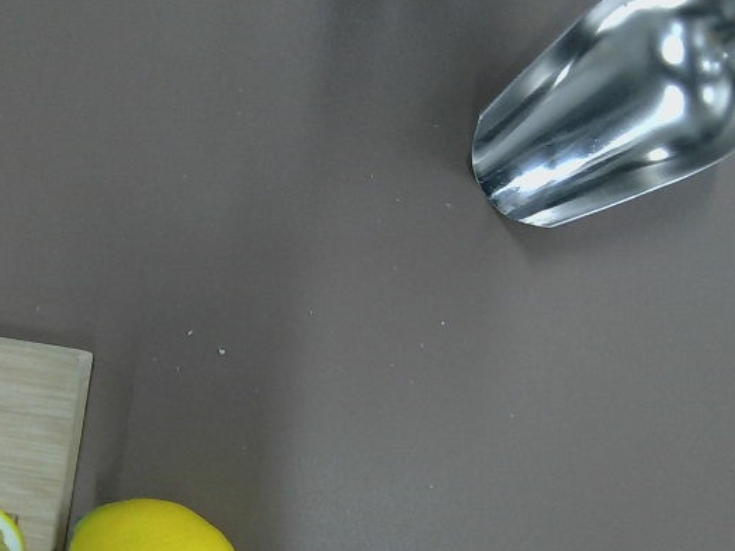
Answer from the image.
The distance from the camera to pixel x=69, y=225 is 34.7 cm.
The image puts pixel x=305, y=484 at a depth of 34.6 cm.
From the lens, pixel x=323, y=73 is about 35.1 cm away.
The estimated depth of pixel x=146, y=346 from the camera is 34.6 cm.
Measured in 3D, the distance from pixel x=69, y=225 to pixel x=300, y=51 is 15.5 cm.
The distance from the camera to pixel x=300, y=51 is 35.1 cm.
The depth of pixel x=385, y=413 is 34.8 cm.
